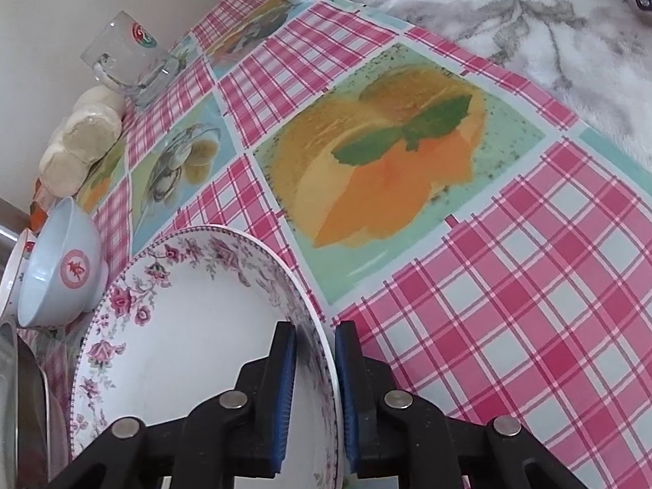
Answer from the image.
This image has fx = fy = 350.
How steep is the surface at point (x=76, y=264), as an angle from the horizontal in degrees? 73 deg
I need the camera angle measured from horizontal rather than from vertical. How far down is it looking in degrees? 51 deg
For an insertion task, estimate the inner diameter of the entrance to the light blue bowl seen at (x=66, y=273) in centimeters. 10.8 centimeters
